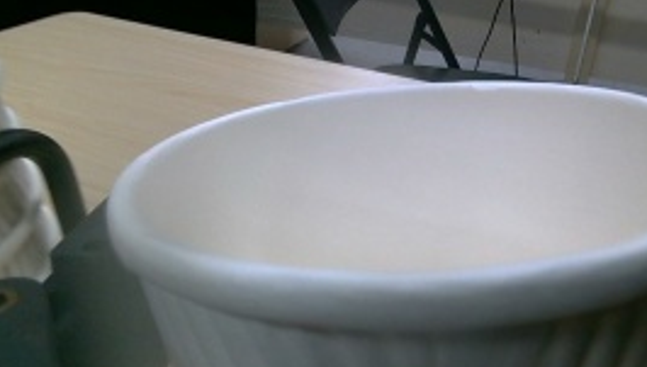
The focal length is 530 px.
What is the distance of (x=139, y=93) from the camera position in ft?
1.37

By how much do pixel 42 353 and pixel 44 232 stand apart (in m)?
0.06

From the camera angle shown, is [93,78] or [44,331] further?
[93,78]

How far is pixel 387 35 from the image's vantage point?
1.61m

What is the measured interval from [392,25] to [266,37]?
0.43m

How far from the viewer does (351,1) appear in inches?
30.68

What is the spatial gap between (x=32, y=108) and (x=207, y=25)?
999 millimetres

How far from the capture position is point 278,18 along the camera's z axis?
170.3 cm

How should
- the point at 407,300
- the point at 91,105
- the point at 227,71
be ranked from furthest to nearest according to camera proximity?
the point at 227,71
the point at 91,105
the point at 407,300

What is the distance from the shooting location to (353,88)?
1.372 feet

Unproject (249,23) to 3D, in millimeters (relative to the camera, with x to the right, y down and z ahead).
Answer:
(-205, -448, 1457)

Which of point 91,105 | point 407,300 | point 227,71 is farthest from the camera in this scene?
point 227,71

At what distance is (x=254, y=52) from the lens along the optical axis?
49.1 cm

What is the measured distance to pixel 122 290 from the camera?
6.8 cm

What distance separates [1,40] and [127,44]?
132mm

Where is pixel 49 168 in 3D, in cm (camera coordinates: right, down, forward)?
(-5.8, -0.3, 11.7)

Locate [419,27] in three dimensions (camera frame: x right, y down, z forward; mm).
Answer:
(200, -324, 1069)

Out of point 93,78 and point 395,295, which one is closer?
point 395,295

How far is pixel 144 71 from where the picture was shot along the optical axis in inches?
17.93

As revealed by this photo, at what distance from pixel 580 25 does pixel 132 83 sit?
1283mm

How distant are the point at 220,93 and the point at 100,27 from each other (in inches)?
8.87

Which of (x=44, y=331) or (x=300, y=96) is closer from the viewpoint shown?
(x=44, y=331)

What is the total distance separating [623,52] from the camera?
4.343ft
